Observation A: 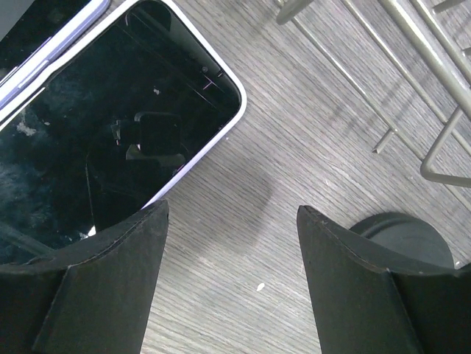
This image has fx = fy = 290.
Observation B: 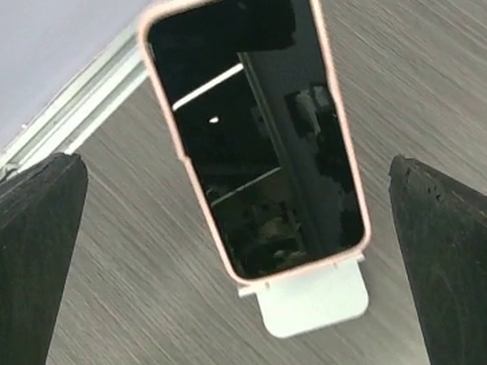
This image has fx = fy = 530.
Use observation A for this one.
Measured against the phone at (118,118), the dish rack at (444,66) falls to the right in the image.
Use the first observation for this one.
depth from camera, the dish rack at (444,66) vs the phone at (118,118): closer
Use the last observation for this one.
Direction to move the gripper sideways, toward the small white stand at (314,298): right.
